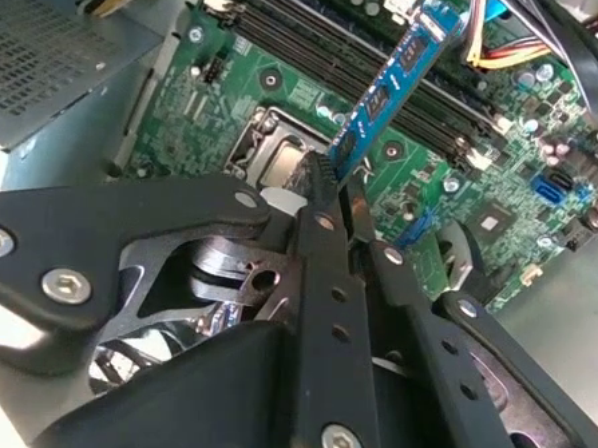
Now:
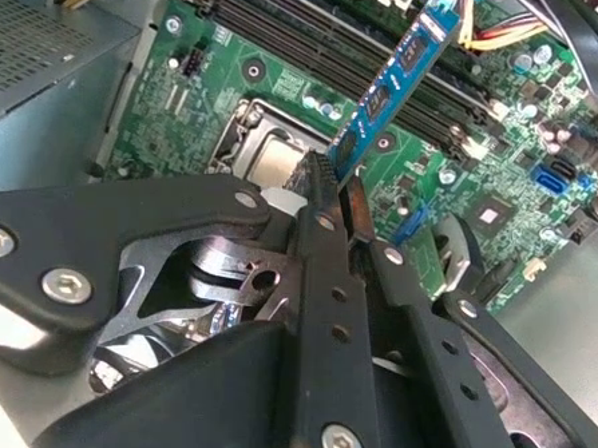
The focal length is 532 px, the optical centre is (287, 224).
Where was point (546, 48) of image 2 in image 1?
[548, 67]
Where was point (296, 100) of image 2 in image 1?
[310, 109]
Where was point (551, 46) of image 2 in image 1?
[553, 65]
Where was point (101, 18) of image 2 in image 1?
[127, 26]
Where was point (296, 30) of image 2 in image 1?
[313, 43]
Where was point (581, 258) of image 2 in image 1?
[575, 265]
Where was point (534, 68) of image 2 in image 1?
[536, 86]
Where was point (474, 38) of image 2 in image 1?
[482, 57]
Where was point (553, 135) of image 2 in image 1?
[552, 149]
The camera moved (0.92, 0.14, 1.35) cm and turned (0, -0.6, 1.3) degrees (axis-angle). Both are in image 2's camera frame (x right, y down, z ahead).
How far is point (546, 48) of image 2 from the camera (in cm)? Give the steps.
Same point in image 1: (548, 67)
Lens distortion: small
Corrected for the turn = (548, 67) rotated by (0, 0.6, -1.3) degrees = (551, 60)
Parallax in y = 60 − 48 = 12 px
Pixels from centre = 60 − 224 = -164 px
Depth = (focal length × move down − pixels from centre × move ahead) ÷ parallax = (532 × 0.14 − (-164) × 1.35) ÷ 12 = (74.48 − (-221.4)) ÷ 12 = 295.88 ÷ 12 = 24.7 cm
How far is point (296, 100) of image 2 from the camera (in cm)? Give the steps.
Same point in image 1: (310, 109)
Lens distortion: small
Corrected for the turn = (310, 109) rotated by (0, 0.6, -1.3) degrees = (313, 108)
Parallax in x = 313 − 296 = 17 px
Pixels from centre = 313 − 287 = 26 px
Depth = (focal length × move right − pixels from centre × move ahead) ÷ parallax = (532 × 0.92 − 26 × 1.35) ÷ 17 = (489.44 − 35.1) ÷ 17 = 454.34 ÷ 17 = 26.7 cm
